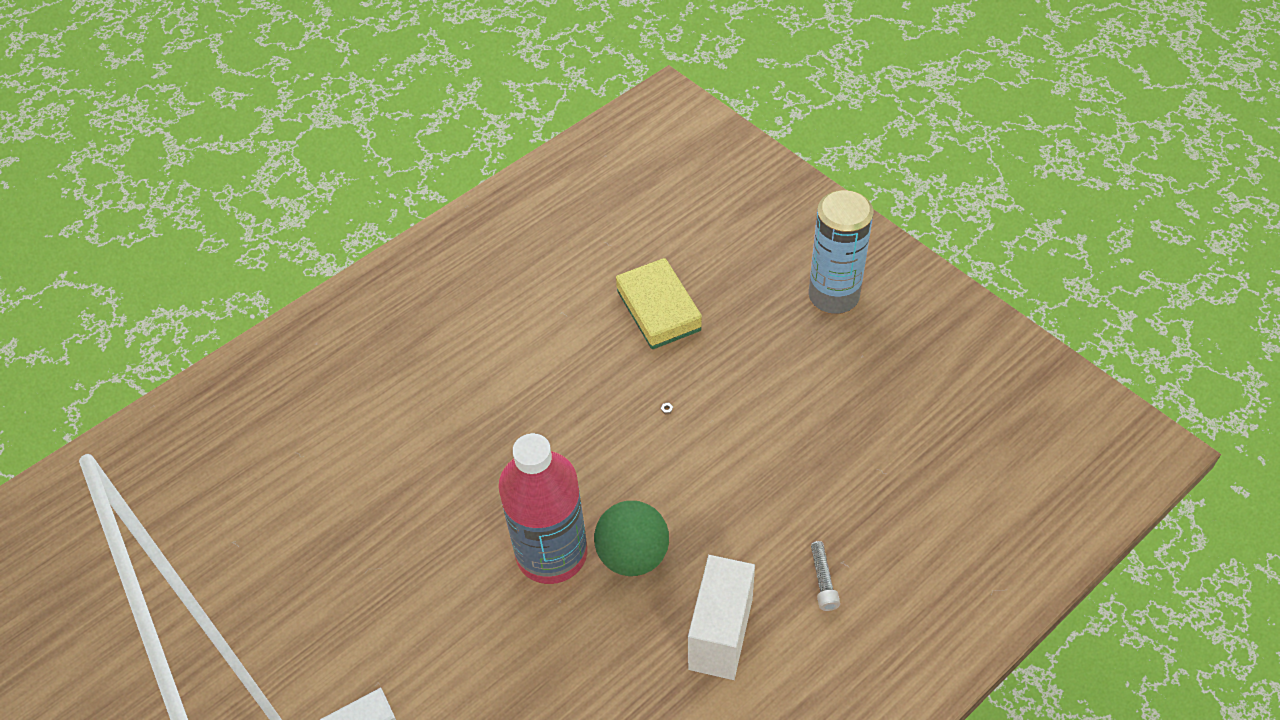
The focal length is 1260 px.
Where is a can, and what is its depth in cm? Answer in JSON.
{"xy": [840, 251], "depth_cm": 122.0}
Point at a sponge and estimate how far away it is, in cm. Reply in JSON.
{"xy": [659, 303], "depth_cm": 128.7}
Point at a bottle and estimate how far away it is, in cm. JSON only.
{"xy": [543, 511], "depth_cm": 103.3}
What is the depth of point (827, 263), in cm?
124.0
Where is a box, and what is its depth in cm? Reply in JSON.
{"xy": [720, 617], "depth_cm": 103.2}
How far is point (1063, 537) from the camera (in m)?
1.140
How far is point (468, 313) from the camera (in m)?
1.320
